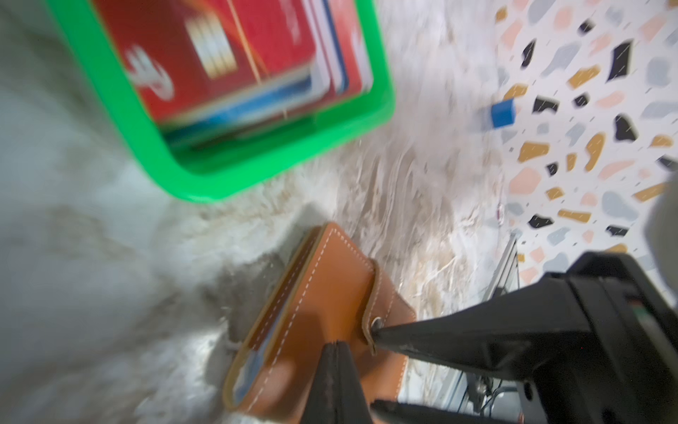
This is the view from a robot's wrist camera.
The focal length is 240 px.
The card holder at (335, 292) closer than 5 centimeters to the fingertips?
yes
